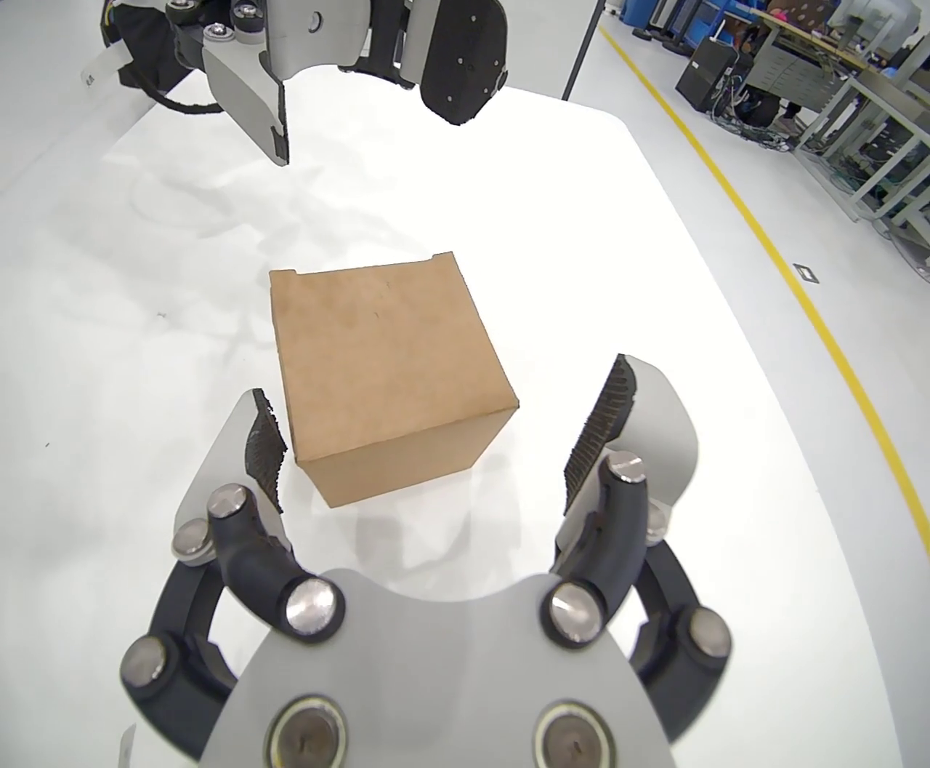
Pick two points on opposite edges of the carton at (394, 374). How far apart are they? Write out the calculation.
Physical size ≈ 7.9 cm
Endpoints: (284, 392), (497, 358)
Size in the image = √((497 - 284)² + (392 - 358)²) = 216 px
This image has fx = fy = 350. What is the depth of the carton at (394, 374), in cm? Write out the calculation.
Depth = focal length · physical size / size in the image = 350 · 7.9 / 216 = 12.8 cm
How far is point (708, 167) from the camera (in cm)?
205.9
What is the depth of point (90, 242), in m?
0.242
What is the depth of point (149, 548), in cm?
15.9
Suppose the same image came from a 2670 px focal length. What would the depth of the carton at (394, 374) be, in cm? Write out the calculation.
Depth = focal length · physical size / size in the image = 2670 · 7.9 / 216 = 97.7 cm
